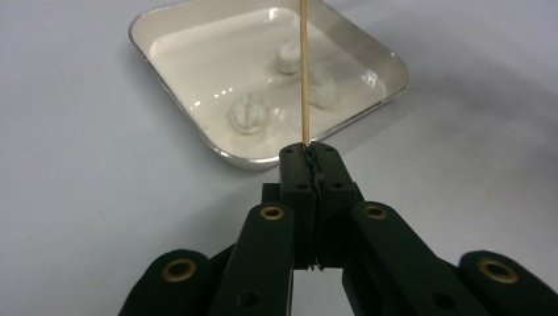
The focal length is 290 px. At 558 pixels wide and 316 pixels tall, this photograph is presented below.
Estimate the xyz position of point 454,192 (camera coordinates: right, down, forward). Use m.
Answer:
(0.102, 0.020, 0.166)

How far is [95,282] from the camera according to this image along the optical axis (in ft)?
0.39

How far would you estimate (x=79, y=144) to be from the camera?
0.507 ft

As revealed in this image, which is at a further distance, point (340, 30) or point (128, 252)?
point (340, 30)

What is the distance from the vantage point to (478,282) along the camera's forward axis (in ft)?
0.18

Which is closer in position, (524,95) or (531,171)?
(531,171)

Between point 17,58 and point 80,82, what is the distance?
0.158 feet

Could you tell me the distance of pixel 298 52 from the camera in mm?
206

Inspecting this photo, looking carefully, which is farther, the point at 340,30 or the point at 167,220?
the point at 340,30

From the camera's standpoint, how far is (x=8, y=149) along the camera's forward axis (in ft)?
0.48

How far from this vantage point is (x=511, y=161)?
0.18 metres

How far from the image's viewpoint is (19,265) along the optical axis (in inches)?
4.66

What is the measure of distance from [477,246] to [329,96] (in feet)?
0.40

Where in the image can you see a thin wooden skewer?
[304,73]

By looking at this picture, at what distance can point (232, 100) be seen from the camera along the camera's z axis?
0.18 m

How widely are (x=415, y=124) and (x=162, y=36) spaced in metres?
0.19

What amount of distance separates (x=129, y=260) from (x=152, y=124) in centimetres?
7.8

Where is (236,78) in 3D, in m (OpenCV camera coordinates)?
(-0.029, -0.055, 0.196)
